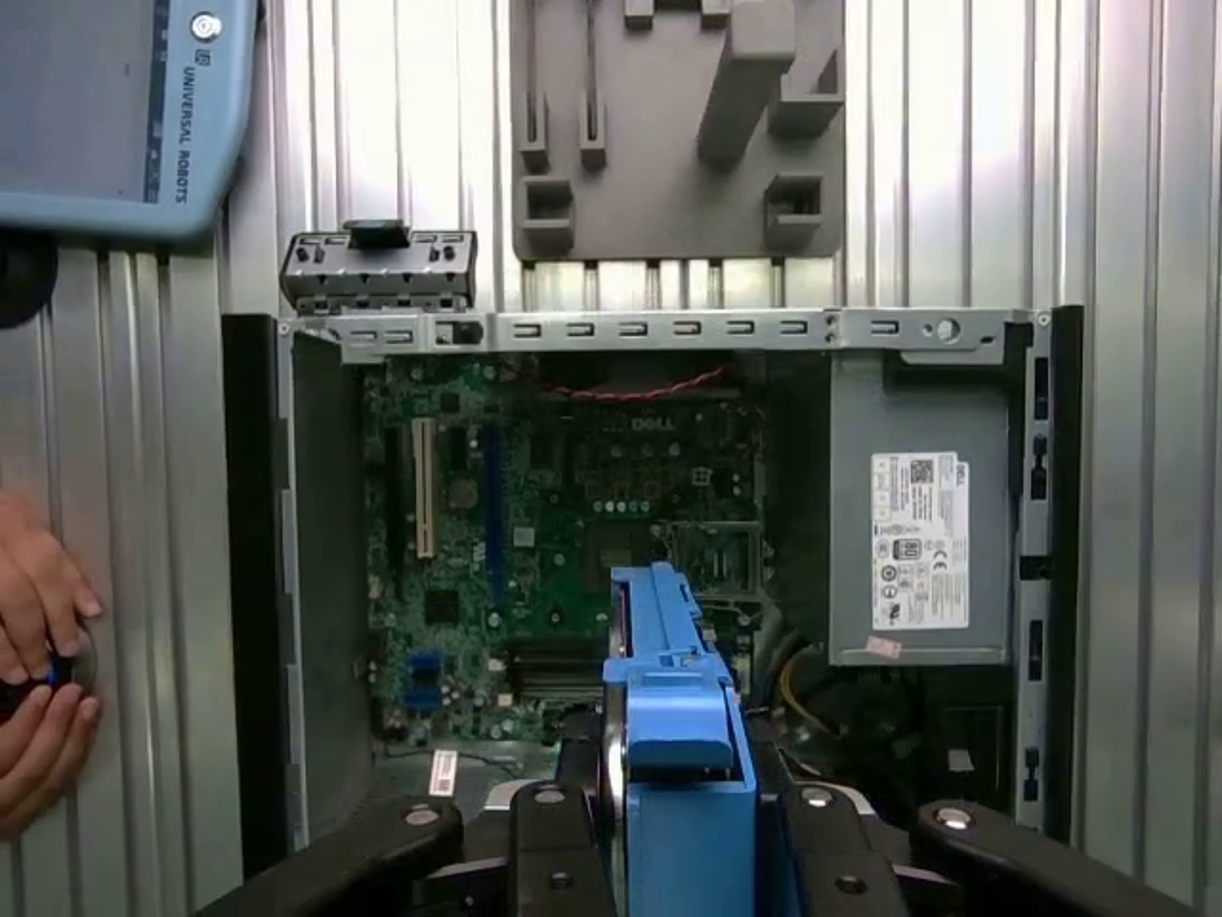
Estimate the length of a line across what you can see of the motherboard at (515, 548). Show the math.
Actual size ≈ 24.5 cm
Edges: (368, 552), (763, 543)
Apparent size = sqrt((763 - 368)^2 + (552 - 543)^2) = 395 px
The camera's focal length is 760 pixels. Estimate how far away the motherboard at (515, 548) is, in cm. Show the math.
Distance = focal length * actual size / apparent size = 760 * 24.5 / 395 = 47.1 cm
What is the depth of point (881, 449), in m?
0.326
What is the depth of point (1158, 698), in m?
0.486
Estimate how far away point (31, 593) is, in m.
0.456
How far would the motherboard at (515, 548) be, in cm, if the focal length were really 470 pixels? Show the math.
Distance = focal length * actual size / apparent size = 470 * 24.5 / 395 = 29.2 cm
